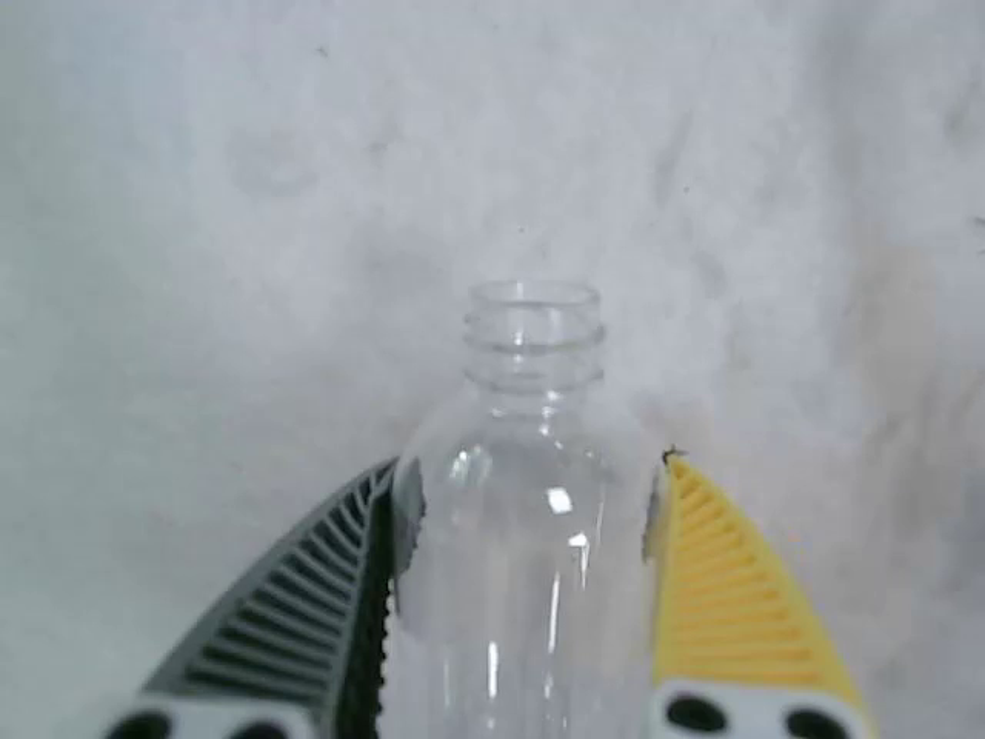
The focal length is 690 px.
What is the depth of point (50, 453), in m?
0.144
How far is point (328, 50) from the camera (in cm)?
12.7
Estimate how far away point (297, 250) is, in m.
0.132
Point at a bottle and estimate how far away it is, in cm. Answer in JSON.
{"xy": [565, 473], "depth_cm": 13.1}
